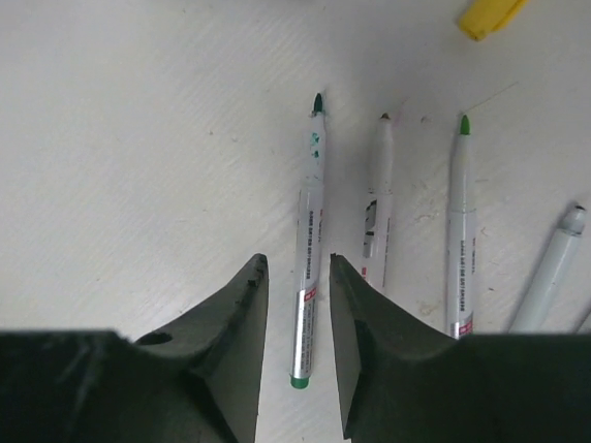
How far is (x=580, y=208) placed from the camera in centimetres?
14.8

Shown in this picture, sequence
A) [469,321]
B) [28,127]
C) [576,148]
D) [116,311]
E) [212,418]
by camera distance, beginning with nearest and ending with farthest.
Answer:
[212,418]
[576,148]
[469,321]
[28,127]
[116,311]

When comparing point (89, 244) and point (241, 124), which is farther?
point (89, 244)

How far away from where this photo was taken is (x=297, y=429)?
0.211 m

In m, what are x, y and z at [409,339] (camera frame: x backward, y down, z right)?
(-0.073, 0.022, 0.021)

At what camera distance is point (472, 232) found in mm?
160

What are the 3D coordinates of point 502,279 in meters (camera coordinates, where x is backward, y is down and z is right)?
(-0.165, 0.024, 0.086)

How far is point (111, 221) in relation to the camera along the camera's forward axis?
0.199 m

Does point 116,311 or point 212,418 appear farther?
point 116,311

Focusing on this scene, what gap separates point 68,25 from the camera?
0.573 feet

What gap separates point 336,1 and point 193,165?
90 mm

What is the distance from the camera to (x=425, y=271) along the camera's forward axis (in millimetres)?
172

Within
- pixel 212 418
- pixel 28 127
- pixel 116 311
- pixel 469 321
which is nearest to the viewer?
pixel 212 418

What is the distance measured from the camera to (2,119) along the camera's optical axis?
0.641 ft

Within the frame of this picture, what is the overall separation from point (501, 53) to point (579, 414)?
14.5cm

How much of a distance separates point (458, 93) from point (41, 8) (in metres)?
0.180

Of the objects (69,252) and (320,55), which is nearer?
(320,55)

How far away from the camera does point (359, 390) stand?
7.5 centimetres

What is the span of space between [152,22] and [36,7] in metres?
0.056

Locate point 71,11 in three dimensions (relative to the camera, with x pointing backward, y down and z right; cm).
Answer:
(-17.2, -9.1, -9.7)

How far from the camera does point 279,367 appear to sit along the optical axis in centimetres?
20.2

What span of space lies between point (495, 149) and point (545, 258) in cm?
4.9

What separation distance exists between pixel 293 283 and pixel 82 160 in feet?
0.383
